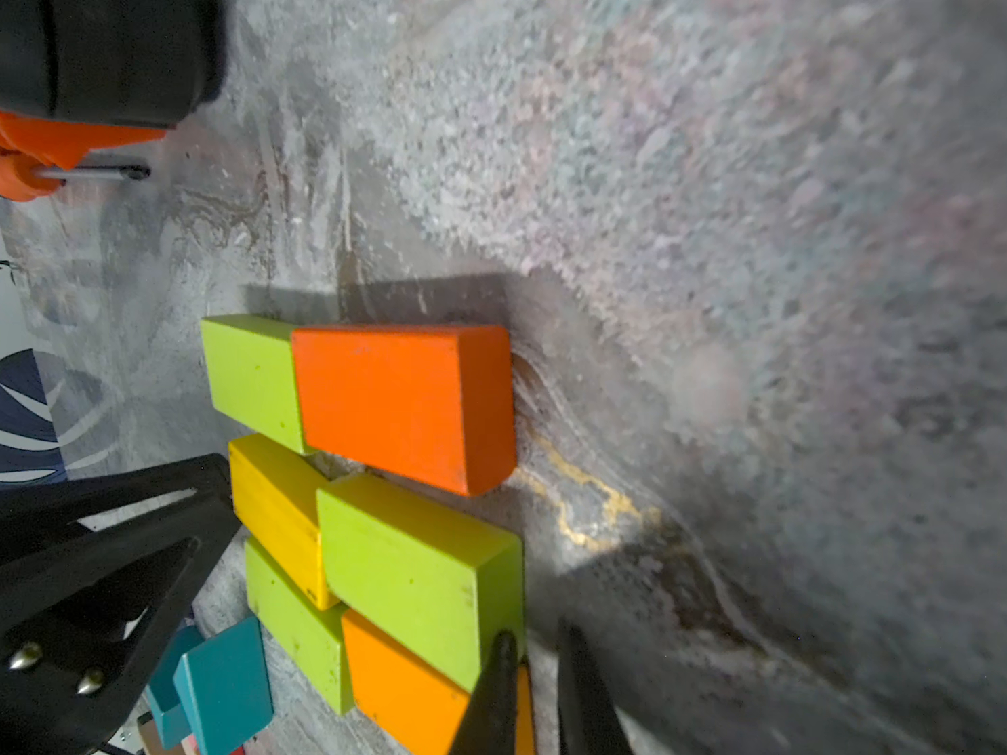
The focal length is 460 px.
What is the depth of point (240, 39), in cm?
12.4
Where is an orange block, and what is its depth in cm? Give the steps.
Position in the image: (407, 394)
Edges: (403, 327), (403, 476)
Size in the image = 476 - 327 = 149 px
True size ≈ 2.7 cm
Depth = focal length × true size / size in the image = 460 × 2.7 / 149 = 8.3 cm
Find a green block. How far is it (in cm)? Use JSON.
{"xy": [421, 566], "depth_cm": 9.5}
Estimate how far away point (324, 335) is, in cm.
9.9
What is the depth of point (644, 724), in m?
0.088
